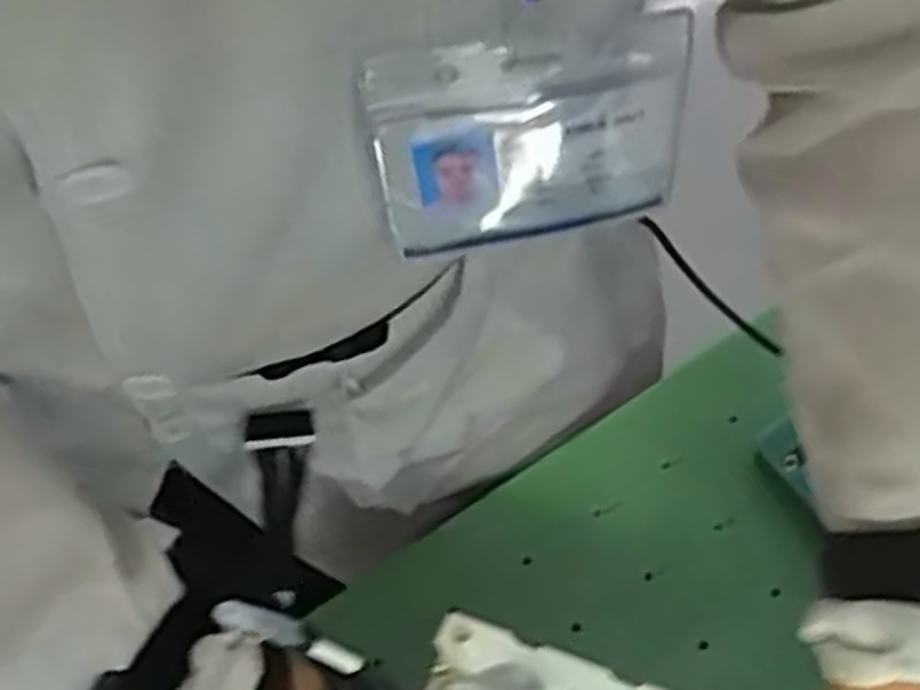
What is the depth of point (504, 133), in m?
0.333
